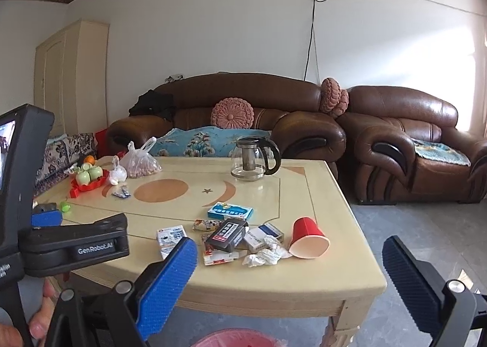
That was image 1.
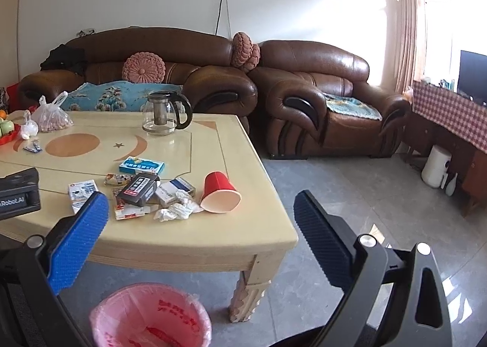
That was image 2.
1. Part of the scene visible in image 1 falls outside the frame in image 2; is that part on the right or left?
left
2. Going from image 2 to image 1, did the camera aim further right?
no
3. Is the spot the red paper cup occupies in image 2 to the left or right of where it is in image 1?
left
